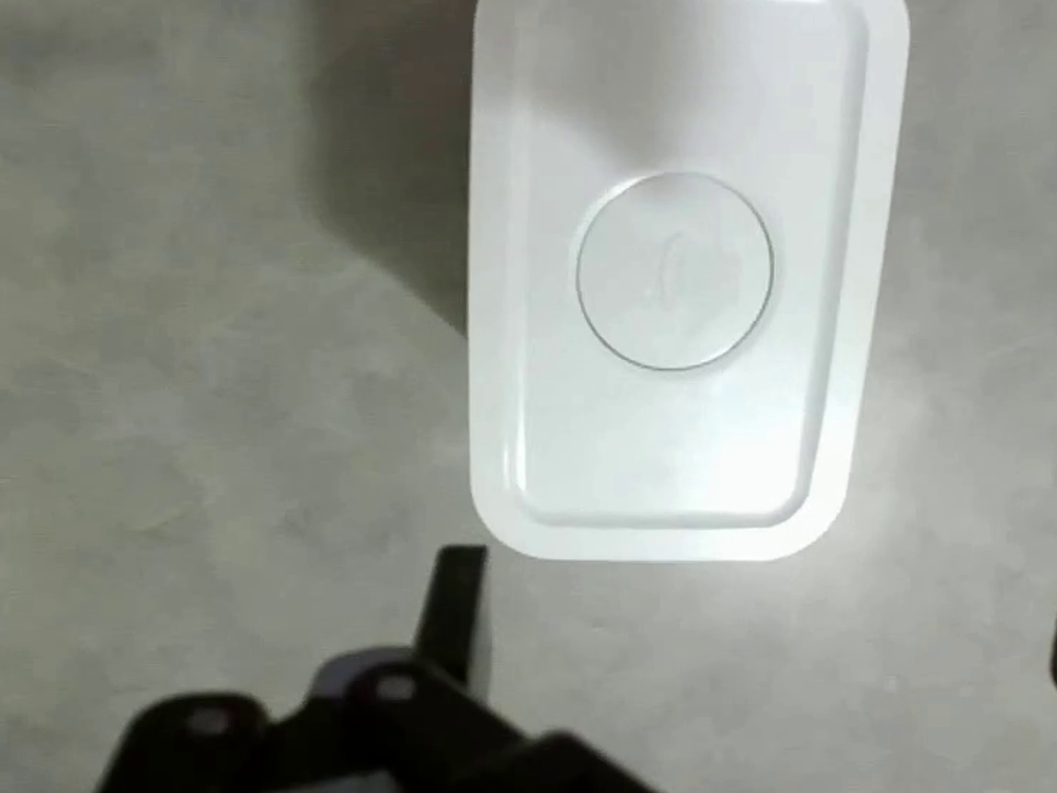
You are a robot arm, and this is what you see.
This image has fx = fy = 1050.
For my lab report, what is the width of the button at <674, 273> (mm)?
approx. 50 millimeters
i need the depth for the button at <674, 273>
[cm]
approx. 27.1 centimeters
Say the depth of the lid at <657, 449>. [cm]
approx. 28.4 centimeters
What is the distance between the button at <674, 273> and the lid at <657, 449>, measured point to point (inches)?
approx. 1.9 inches
